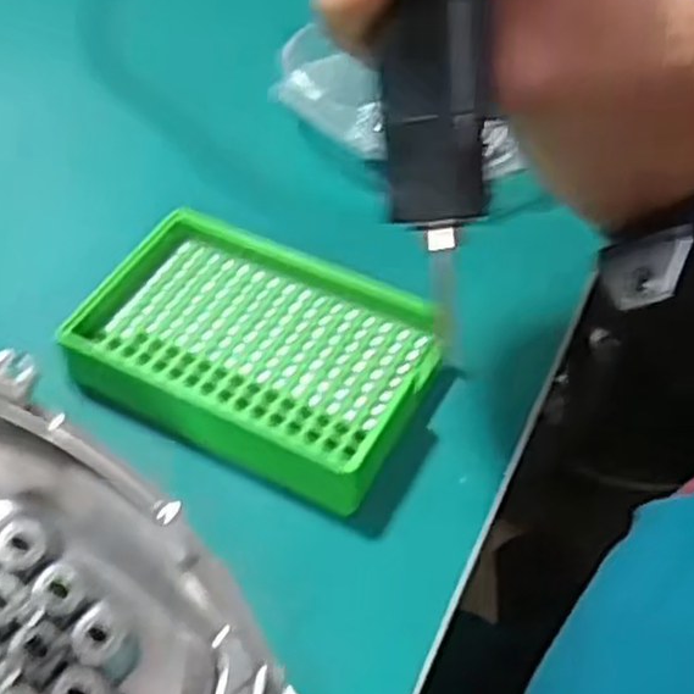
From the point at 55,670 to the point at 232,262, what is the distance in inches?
8.64

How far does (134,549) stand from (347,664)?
0.308ft

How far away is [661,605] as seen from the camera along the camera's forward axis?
0.926 feet

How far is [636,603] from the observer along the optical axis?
0.971 feet

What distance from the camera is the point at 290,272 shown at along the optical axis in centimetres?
40.6

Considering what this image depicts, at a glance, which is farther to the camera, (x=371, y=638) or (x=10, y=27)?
(x=10, y=27)

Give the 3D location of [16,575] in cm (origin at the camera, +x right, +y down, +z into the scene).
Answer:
(-8.7, 6.0, 23.6)

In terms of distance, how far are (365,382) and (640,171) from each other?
128 mm

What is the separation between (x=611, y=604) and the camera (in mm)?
309

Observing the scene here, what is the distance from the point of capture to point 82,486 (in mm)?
269

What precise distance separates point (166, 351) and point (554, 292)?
0.579ft

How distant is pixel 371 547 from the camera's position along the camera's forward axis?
34.4cm

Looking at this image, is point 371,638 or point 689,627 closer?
point 689,627

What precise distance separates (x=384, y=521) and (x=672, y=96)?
178mm

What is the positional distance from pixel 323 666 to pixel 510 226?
233 mm

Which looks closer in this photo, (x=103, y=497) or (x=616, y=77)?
(x=103, y=497)

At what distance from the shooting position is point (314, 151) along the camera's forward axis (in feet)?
1.634

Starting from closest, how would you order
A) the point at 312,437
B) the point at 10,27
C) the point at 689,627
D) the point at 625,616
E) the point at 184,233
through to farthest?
the point at 689,627, the point at 625,616, the point at 312,437, the point at 184,233, the point at 10,27

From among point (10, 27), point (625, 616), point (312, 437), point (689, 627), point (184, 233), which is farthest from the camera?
point (10, 27)

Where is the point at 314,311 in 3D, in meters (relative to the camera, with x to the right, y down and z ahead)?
(-0.015, -0.015, 0.399)

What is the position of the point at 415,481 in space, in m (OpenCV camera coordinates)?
(0.026, 0.052, 0.364)

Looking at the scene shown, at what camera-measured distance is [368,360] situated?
0.381 meters

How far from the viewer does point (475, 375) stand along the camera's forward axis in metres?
0.399
